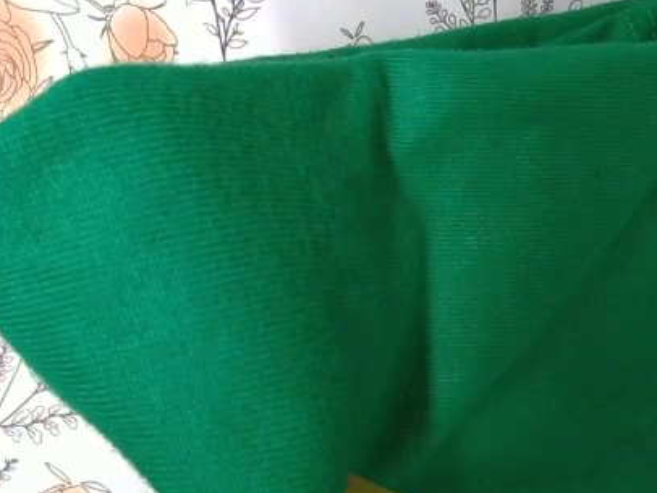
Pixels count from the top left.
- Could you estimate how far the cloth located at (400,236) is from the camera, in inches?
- Roughly 3.7 in from the viewpoint.
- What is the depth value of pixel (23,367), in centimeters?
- 16.2 cm, roughly.
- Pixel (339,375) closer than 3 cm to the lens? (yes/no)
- no
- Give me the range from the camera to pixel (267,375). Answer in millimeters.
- 61 mm, roughly.
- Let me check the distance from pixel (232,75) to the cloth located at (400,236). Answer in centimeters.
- Just about 3.7 cm.
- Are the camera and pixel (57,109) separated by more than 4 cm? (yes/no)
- yes
